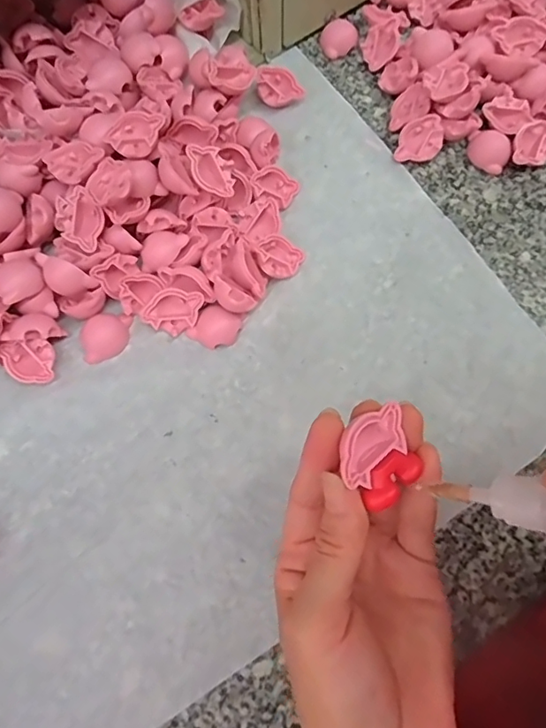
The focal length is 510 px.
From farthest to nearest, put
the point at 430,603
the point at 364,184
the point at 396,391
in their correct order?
the point at 364,184 → the point at 396,391 → the point at 430,603

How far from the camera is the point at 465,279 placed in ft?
1.09

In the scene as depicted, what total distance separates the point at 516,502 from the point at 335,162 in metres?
0.27

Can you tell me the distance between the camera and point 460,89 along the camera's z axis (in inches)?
13.11

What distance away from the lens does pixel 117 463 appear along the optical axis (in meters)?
0.30

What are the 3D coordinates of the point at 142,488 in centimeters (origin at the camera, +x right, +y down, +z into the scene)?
(-7.5, 7.0, 29.8)

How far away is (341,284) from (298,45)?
0.21 metres

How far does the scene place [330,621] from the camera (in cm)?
19.2

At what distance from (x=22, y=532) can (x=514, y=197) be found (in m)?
0.38

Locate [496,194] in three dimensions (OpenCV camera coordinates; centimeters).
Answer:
(15.5, -11.8, 34.9)

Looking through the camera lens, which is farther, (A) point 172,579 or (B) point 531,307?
(B) point 531,307

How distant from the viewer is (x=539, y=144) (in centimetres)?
34.6

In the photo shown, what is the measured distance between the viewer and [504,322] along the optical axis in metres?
0.33

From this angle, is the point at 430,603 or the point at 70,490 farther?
the point at 70,490

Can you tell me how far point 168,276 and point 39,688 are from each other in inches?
9.14

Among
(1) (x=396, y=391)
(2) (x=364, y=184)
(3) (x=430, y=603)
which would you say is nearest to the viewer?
(3) (x=430, y=603)

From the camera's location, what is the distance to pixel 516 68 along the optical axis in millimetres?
339

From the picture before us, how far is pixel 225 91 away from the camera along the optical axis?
0.33m

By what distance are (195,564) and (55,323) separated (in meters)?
0.16

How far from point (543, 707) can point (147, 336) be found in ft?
0.99

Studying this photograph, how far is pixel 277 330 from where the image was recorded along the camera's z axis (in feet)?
1.06

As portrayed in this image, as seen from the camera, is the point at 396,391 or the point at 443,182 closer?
the point at 396,391

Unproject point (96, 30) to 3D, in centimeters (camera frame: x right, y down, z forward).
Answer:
(-12.4, -23.5, 34.1)
